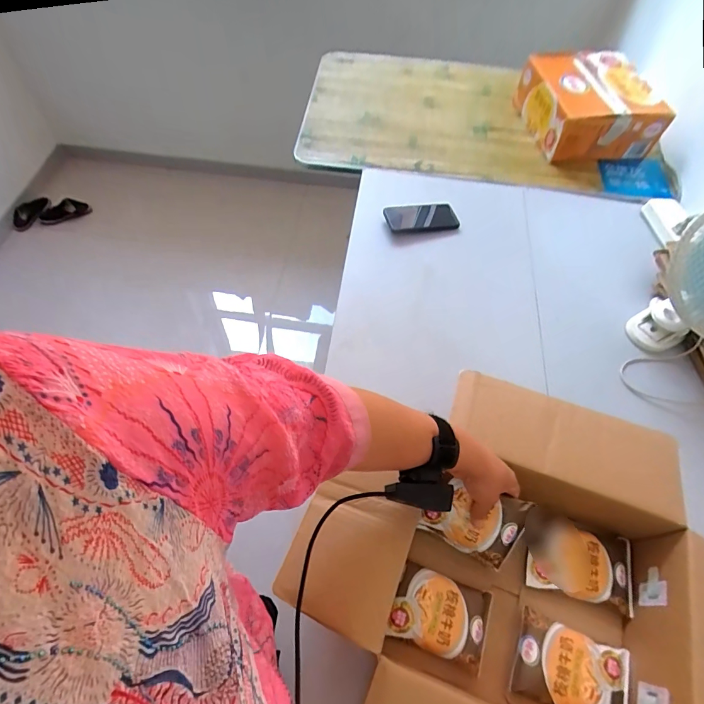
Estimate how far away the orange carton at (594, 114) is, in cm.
100.0
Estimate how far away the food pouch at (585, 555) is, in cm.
54.3
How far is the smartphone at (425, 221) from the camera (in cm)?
85.4
